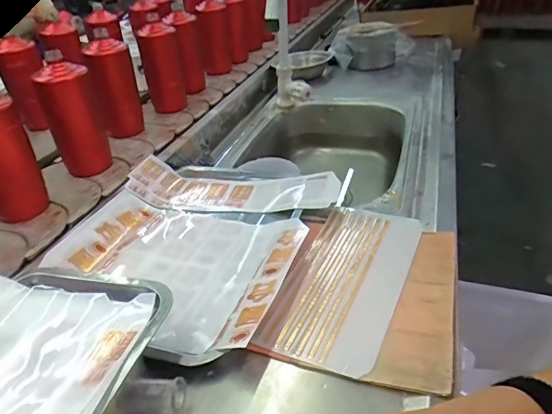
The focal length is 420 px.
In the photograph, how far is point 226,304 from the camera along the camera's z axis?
460mm

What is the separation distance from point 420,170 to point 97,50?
58.8 cm

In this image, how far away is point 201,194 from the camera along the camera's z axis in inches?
26.13

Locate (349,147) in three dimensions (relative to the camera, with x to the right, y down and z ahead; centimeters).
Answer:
(16.6, -13.4, 94.7)

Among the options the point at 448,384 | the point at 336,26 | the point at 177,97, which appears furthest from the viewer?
the point at 336,26

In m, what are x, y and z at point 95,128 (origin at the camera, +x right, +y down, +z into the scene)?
(-0.291, -0.126, 0.678)

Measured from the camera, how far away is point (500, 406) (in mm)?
255

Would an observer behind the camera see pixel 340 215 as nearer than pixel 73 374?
No

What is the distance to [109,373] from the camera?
343 millimetres

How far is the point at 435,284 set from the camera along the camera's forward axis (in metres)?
0.452

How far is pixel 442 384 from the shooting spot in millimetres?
357

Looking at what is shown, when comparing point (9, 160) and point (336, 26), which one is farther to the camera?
point (336, 26)

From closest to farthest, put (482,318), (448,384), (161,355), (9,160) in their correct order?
(448,384) < (161,355) < (9,160) < (482,318)

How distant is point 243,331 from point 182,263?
0.551ft

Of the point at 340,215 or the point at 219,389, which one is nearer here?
the point at 219,389

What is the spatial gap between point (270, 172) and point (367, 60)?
1.878ft

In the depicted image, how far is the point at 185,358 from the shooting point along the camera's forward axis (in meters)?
0.396

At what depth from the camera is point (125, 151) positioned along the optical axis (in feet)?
2.508

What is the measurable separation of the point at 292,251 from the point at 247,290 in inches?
2.75

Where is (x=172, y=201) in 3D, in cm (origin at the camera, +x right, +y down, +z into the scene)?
(-16.2, -0.8, 65.8)

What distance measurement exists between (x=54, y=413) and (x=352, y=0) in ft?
5.518

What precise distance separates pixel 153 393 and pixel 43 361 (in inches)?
4.35

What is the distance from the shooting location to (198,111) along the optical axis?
0.888 metres
